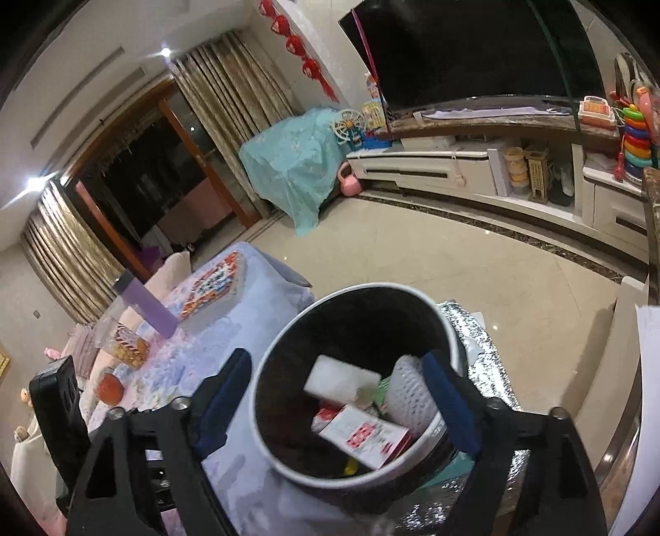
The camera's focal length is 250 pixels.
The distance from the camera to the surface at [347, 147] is 169 centimetres.
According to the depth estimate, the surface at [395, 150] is 127 centimetres from the camera.
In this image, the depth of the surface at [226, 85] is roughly 183 centimetres.
